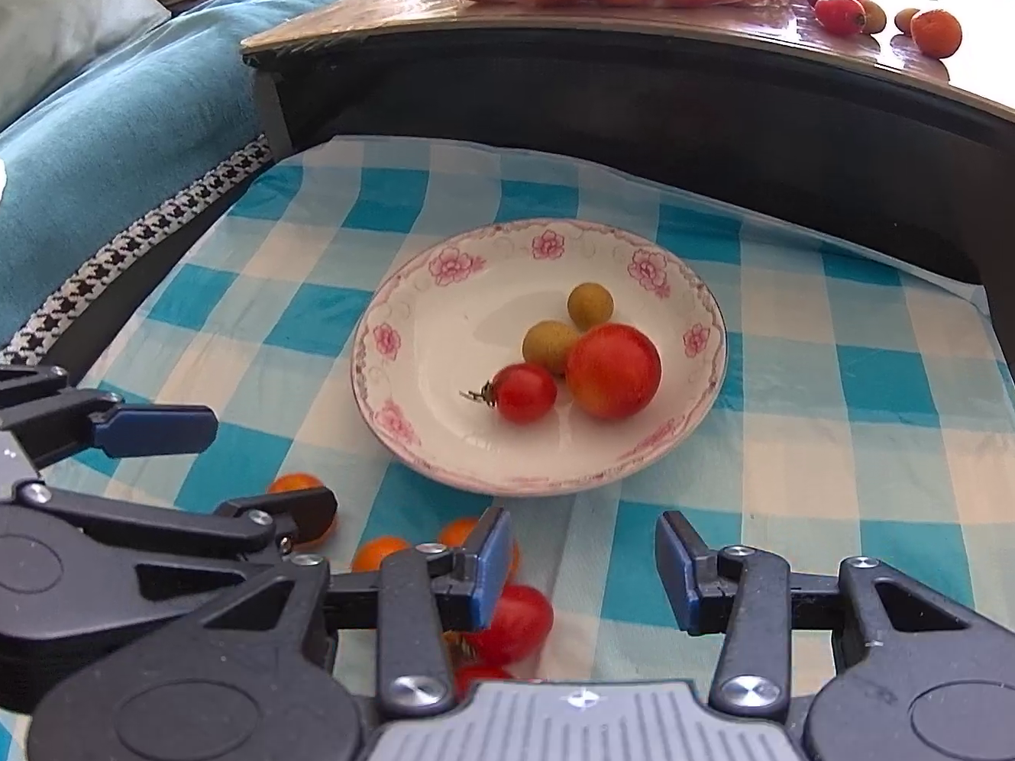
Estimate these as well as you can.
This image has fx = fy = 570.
The estimated distance from the cherry tomato @ (523, 616) to the large red-orange tomato @ (612, 375) is 110 mm.
Width-wise, the large red-orange tomato @ (612, 375) comes in at 43 mm.
The plate @ (447, 320) is at a depth of 315 mm.
